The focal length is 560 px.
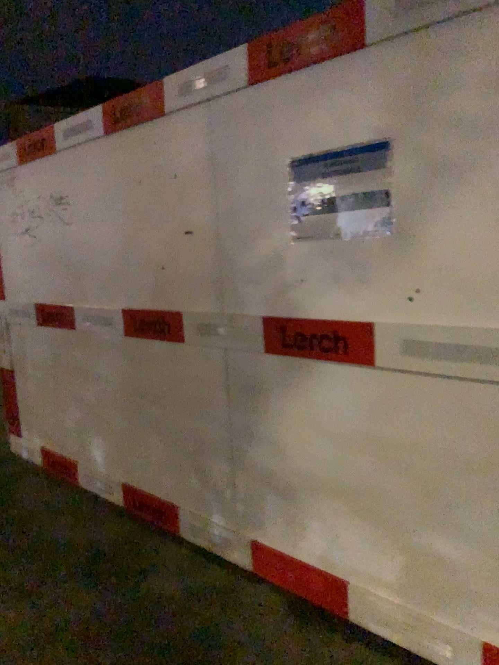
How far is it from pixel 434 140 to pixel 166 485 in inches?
81.6

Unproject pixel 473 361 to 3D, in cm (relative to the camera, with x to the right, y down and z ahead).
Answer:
(65, 10, 162)

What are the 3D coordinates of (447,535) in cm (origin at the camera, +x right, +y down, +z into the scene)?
(63, 67, 177)

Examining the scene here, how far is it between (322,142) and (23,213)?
243 centimetres

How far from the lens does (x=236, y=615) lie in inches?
85.1

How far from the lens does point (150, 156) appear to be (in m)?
2.57

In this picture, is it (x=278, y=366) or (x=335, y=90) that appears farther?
(x=278, y=366)

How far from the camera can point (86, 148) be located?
2947 millimetres

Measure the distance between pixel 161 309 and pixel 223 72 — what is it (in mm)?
1087

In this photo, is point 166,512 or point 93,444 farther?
point 93,444

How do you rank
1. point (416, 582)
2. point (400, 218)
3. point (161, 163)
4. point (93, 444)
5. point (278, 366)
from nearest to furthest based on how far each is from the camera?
point (400, 218) → point (416, 582) → point (278, 366) → point (161, 163) → point (93, 444)

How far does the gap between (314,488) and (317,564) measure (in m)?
0.31

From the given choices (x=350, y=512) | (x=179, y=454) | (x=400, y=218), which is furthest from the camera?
(x=179, y=454)

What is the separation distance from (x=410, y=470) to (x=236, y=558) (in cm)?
105

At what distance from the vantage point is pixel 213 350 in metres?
2.45

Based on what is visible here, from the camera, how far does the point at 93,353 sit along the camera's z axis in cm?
321

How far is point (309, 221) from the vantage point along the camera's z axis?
77.8 inches

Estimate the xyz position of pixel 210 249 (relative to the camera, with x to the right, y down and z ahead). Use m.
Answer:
(-0.16, -0.32, 2.37)

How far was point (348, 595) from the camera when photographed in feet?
6.81

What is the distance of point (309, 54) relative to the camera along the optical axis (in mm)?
1863

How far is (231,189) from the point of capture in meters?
2.24

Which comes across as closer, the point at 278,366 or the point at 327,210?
the point at 327,210

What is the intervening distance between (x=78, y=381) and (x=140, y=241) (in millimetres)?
1137
